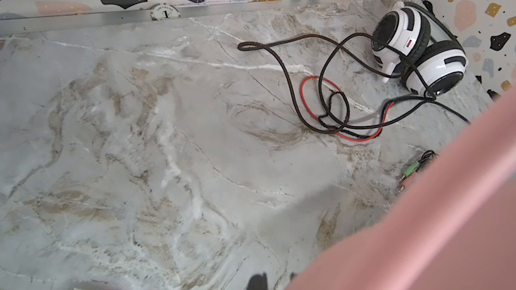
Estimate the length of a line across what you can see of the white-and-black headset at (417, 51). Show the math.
Actual span ≈ 15.5 cm
Edges: (382, 18), (453, 86)
Span in pixels = √((453 - 382)² + (86 - 18)²) = 98 px
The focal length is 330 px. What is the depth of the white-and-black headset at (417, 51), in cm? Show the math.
Distance from the camera = focal length × actual span / span in pixels = 330 × 15.5 / 98 = 52.2 cm
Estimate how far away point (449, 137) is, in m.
0.562
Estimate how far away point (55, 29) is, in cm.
38.0
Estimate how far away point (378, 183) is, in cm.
45.4
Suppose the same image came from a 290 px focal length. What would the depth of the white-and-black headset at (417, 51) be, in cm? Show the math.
Distance from the camera = focal length × actual span / span in pixels = 290 × 15.5 / 98 = 45.9 cm
